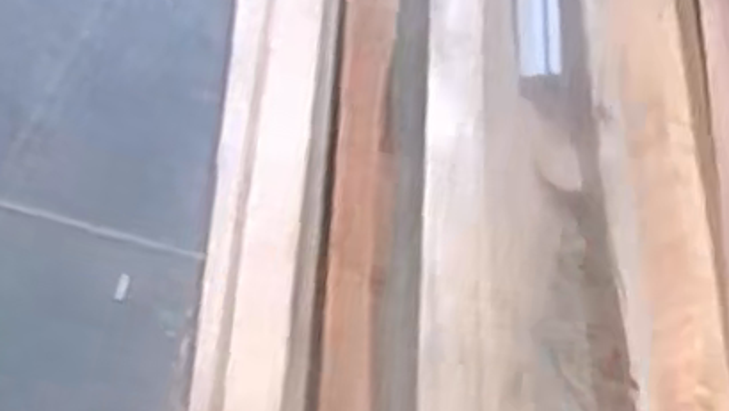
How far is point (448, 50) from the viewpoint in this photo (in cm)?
76.6

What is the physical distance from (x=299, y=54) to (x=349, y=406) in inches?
10.10

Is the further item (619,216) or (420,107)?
(420,107)

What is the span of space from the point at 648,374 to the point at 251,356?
0.796ft

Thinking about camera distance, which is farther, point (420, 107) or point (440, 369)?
point (420, 107)

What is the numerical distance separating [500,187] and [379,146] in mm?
89

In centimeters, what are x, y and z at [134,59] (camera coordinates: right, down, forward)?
(-17.1, -11.1, 82.8)

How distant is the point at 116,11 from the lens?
845 mm

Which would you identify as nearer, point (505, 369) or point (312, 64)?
point (505, 369)

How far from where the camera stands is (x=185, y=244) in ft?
2.48

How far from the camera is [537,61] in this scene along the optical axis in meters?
0.75

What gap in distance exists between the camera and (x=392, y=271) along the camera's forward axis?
0.70 m

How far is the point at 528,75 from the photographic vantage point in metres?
0.75

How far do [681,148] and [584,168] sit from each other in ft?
0.24

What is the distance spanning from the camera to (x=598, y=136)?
0.70 metres

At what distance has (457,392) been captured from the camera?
665 mm

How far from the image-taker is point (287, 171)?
72.8 centimetres

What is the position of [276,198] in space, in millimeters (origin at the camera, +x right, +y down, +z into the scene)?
(-57, -5, 721)

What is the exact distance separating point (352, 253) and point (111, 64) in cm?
25.8

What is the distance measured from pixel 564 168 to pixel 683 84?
9.9cm

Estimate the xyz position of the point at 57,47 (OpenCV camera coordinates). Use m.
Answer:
(-0.227, -0.120, 0.831)
